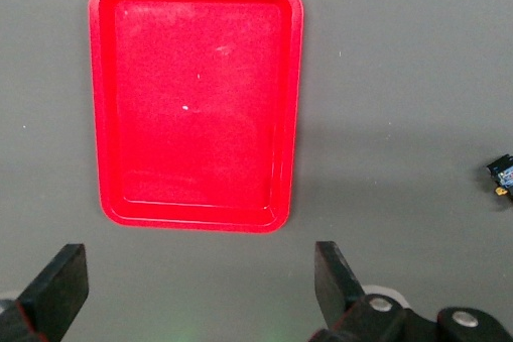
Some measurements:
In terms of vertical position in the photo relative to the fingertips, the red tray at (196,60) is further up.
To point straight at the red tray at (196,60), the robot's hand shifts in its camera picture up.
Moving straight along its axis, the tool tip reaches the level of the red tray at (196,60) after 0.362 metres.
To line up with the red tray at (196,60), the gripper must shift left.
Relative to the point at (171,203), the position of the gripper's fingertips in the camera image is lower.
